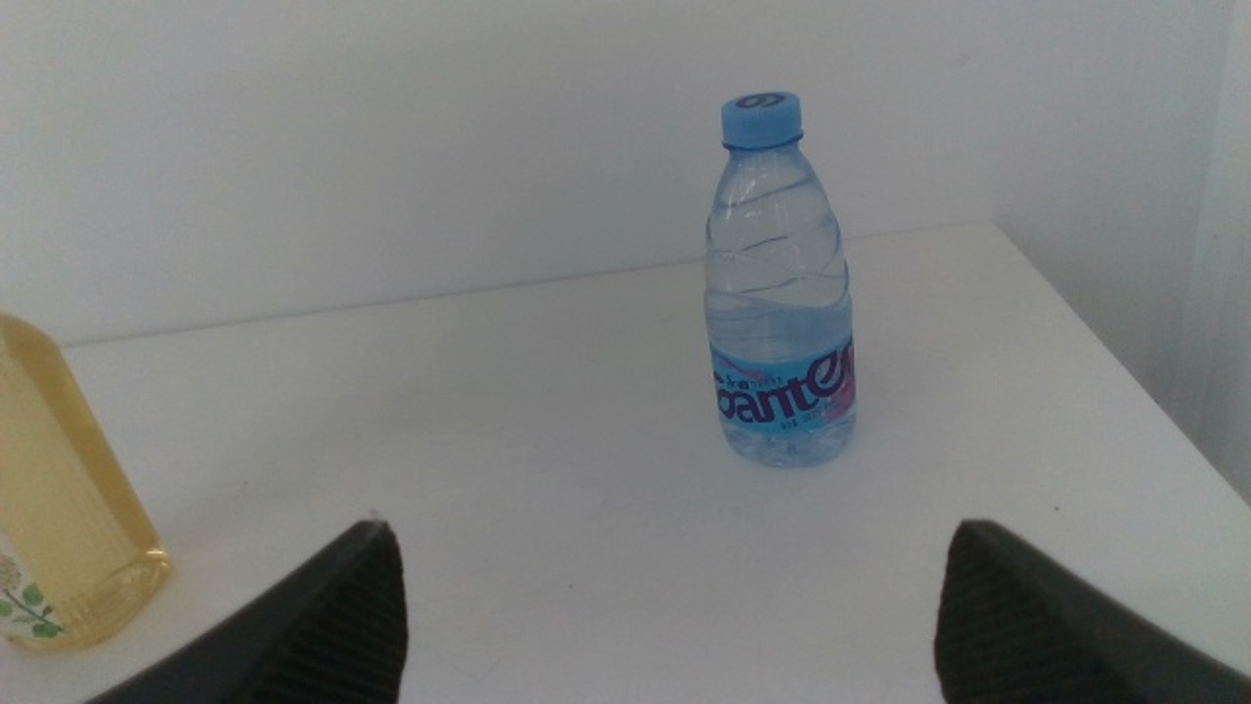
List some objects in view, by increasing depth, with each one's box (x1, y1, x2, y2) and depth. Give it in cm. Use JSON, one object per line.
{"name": "clear plastic water bottle", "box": [704, 92, 856, 467], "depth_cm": 37.2}
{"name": "yellow liquid bottle", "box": [0, 313, 170, 649], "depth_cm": 38.3}

